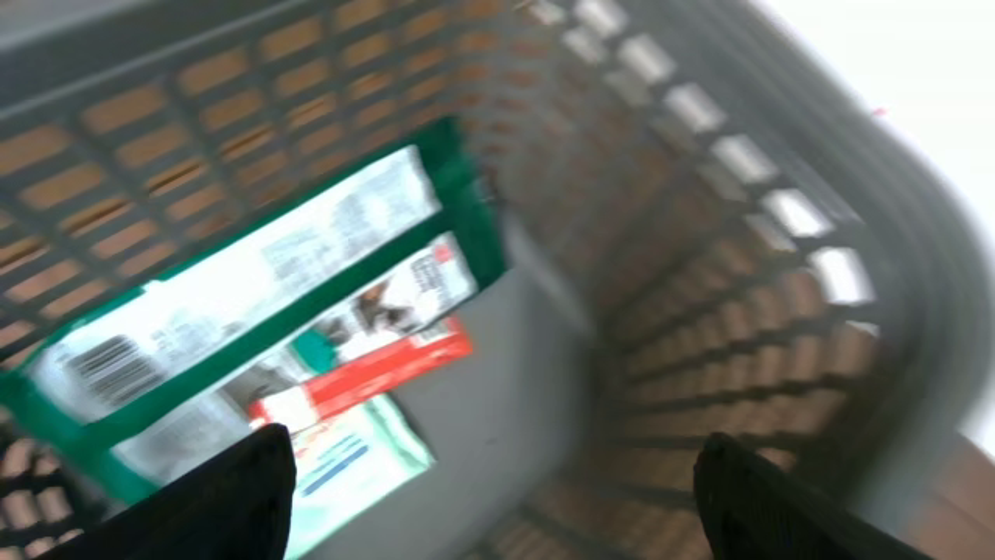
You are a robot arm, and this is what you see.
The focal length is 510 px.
[request] Viewing the camera frame correctly, on which side of the gripper is the barcode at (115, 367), right or left?
[reply] left
[request] With the gripper at the image centre, which of its sides is more likely to bump the barcode, right or left?
[reply] left
